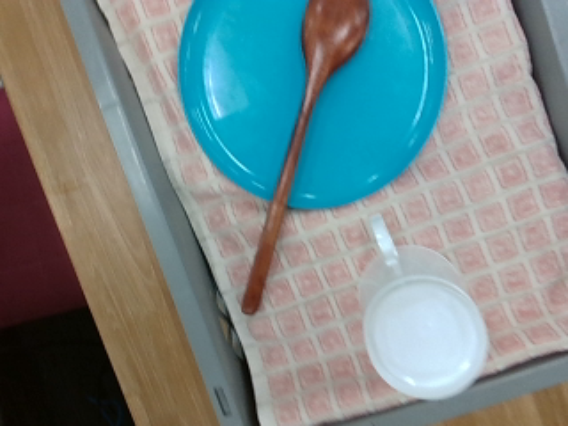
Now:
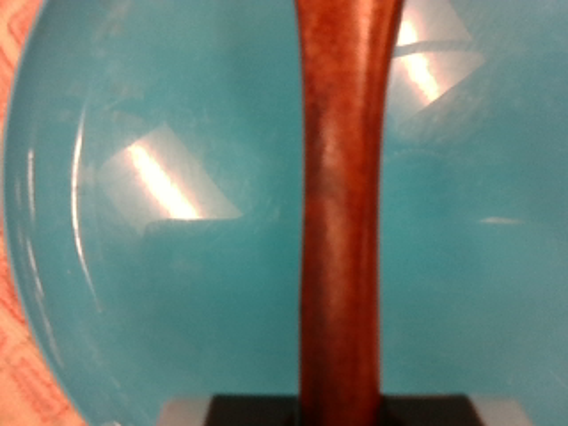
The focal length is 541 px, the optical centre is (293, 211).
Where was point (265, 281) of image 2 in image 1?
[266, 95]
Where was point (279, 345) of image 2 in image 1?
[264, 120]
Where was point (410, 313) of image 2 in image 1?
[313, 122]
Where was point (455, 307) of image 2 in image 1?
[329, 124]
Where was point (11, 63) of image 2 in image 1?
out of view
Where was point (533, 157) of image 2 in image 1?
[371, 78]
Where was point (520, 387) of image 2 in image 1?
[343, 159]
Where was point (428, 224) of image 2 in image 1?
[328, 92]
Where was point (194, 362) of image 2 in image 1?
[232, 118]
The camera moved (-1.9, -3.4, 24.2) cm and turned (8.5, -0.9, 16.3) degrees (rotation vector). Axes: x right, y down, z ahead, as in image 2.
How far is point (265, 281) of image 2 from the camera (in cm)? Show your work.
In image 1: (266, 95)
Lens distortion: small
Without the rotation = (266, 95) rotated by (-8.5, 0.9, -16.3) degrees = (255, 187)
Parallax in y = 187 − 281 = -94 px
Pixels from centre = 187 − 211 = -24 px
Depth = (focal length × move down − pixels from centre × move ahead) ÷ parallax = (541 × (-3.4) − (-24) × 24.2) ÷ (-94) = (-1839.4 − (-580.8)) ÷ (-94) = -1258.6 ÷ (-94) = 13.4 cm
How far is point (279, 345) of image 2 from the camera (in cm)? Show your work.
In image 1: (264, 120)
Lens distortion: small
Without the rotation = (264, 120) rotated by (-8.5, 0.9, -16.3) degrees = (260, 210)
Parallax in y = 210 − 345 = -135 px
Pixels from centre = 210 − 211 = -1 px
Depth = (focal length × move down − pixels from centre × move ahead) ÷ parallax = (541 × (-3.4) − (-1) × 24.2) ÷ (-135) = (-1839.4 − (-24.2)) ÷ (-135) = -1815.2 ÷ (-135) = 13.4 cm
